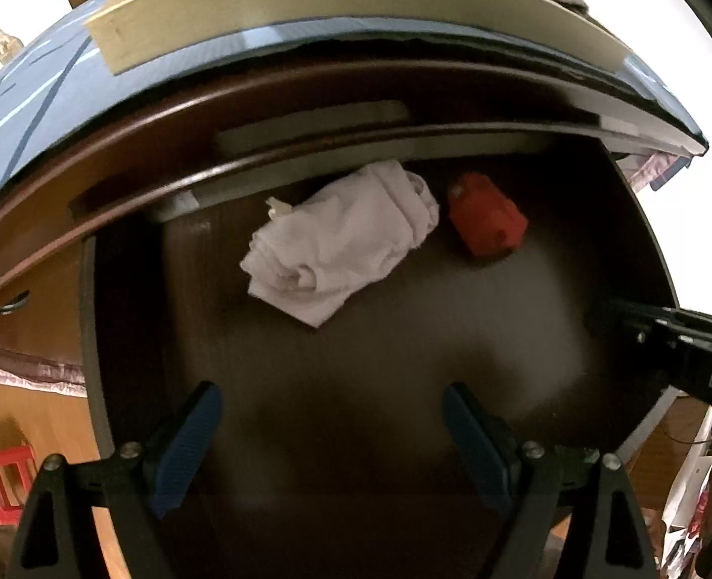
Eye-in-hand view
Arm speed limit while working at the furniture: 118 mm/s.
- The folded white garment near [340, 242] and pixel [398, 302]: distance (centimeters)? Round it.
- Straight line: 6 centimetres.
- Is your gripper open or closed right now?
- My gripper is open, with its two fingers spread apart.
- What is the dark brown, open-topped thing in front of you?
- An open drawer
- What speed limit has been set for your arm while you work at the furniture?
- The arm speed limit is 118 mm/s.
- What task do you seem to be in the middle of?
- I seem to be putting folded cloth items into a drawer or taking them out.
